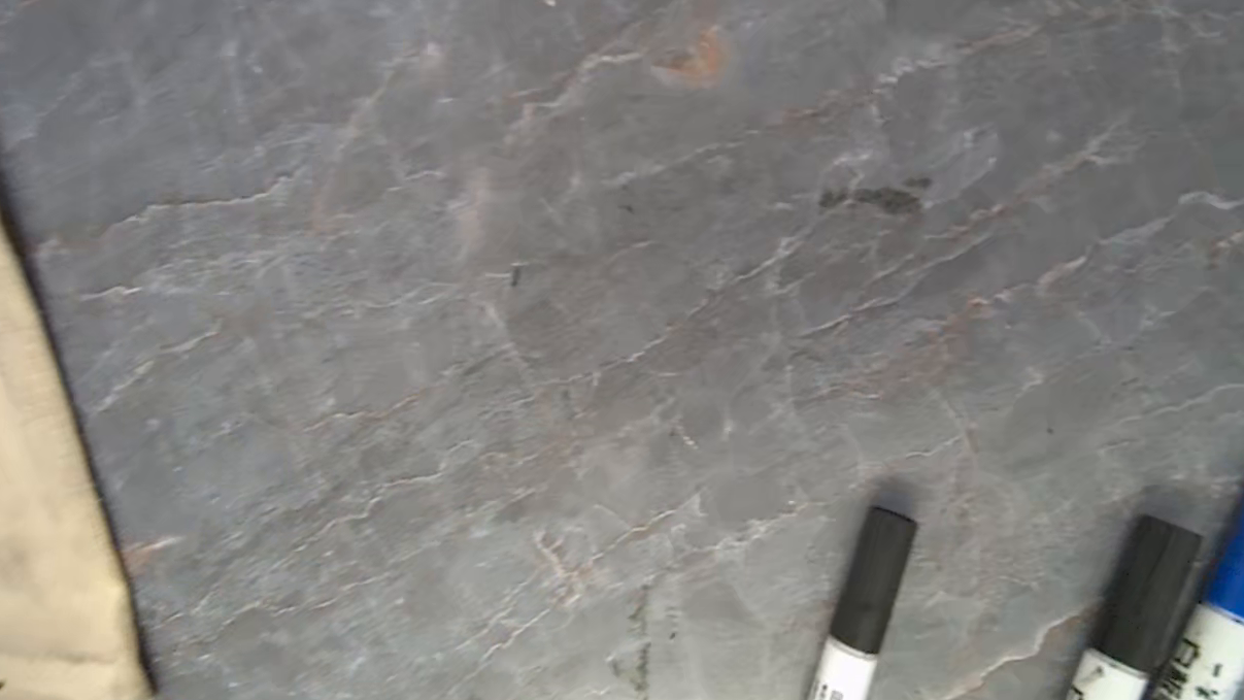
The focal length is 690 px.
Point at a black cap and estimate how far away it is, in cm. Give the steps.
Location: (873, 578)
Edge pixels: (851, 647), (895, 512)
Span in pixels = √((895 - 851)² + (647 - 512)²) = 142 px
Physical span ≈ 3.4 cm
Distance from the camera = focal length × physical span / span in pixels = 690 × 3.4 / 142 = 16.5 cm
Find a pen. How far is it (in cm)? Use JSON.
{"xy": [1197, 686], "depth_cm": 16.3}
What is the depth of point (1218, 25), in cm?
16.8
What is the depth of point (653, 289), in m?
0.197
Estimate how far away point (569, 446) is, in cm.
20.3
